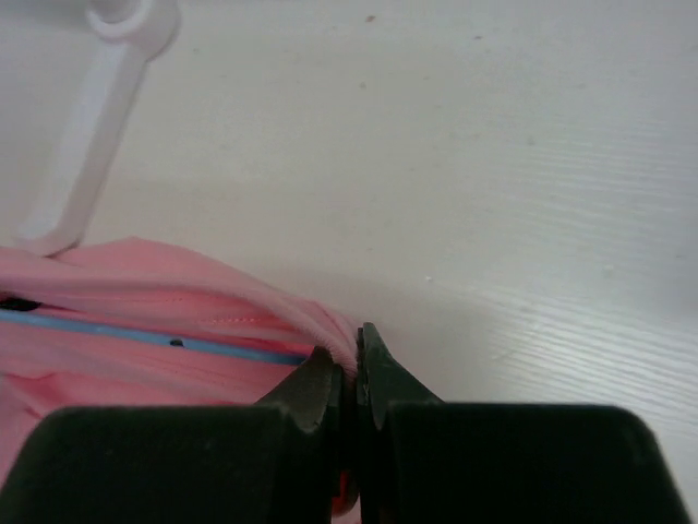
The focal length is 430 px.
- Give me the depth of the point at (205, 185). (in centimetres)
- Around 28.5 centimetres
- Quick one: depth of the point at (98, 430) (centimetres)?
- Around 3.3 centimetres
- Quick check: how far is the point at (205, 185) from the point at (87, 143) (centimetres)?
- Around 9.0 centimetres
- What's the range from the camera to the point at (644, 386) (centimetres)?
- Around 20.1 centimetres
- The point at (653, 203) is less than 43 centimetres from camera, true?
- Yes
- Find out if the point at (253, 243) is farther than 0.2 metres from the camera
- Yes
